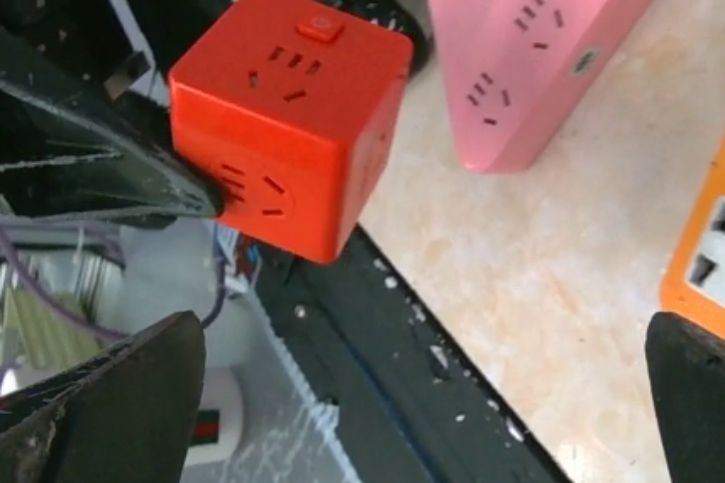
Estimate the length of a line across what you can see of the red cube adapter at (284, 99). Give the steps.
Real size ≈ 7.8 cm
Opposite edges: (236, 227), (321, 4)
Size in pixels = √((321 - 236)² + (227 - 4)²) = 239 px
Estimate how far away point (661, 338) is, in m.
0.139
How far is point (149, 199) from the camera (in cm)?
24.2
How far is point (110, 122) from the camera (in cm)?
22.3
